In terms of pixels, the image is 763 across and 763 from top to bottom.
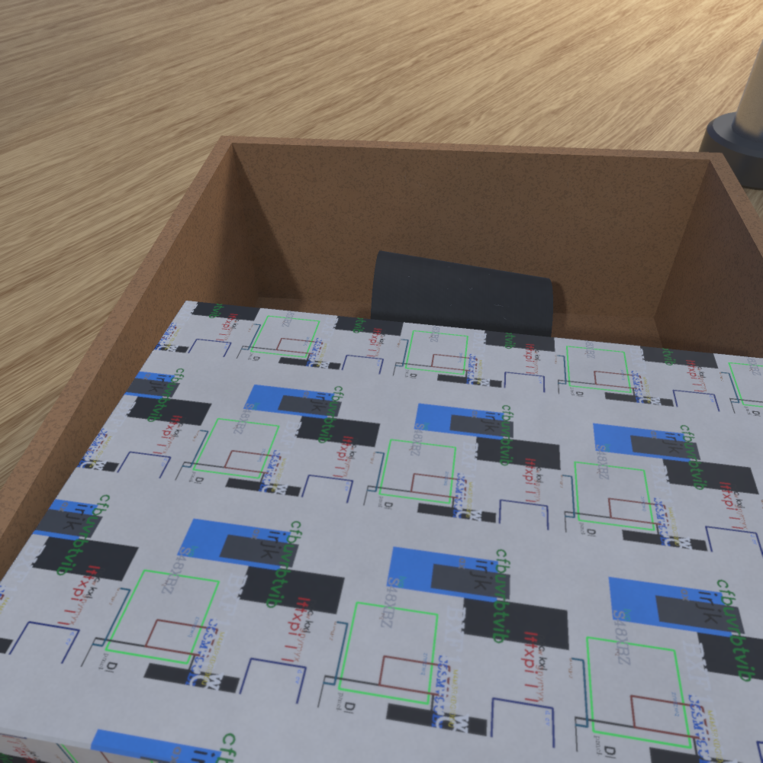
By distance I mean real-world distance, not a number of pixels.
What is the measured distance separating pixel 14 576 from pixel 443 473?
4.64 inches

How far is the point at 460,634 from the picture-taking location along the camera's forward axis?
160 millimetres

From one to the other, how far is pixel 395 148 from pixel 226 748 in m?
0.34

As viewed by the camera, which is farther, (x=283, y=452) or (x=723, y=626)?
(x=283, y=452)

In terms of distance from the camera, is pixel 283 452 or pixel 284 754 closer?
pixel 284 754

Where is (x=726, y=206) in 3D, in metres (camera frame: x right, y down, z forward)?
(0.185, -0.094, 0.357)

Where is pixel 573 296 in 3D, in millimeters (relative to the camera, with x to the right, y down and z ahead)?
(132, -59, 460)

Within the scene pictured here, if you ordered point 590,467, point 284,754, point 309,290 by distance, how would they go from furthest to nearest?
1. point 309,290
2. point 590,467
3. point 284,754

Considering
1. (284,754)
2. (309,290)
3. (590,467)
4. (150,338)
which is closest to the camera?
(284,754)

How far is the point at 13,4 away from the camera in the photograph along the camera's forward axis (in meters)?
1.03

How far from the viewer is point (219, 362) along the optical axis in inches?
9.23

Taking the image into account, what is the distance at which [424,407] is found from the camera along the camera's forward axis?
21.8 centimetres

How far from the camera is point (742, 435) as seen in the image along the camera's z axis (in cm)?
20.9

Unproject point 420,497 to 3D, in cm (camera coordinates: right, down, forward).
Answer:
(1.1, 3.3, 19.0)

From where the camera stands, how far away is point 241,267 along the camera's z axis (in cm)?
44.2

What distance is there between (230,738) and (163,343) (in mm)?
142

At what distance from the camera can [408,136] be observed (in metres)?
0.68

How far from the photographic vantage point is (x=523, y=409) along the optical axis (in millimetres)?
217

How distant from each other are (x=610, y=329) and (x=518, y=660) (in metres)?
0.34

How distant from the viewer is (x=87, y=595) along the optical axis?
0.17m

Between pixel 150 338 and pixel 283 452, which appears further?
pixel 150 338

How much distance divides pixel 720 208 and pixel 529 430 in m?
0.23

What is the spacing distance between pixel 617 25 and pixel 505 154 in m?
0.69
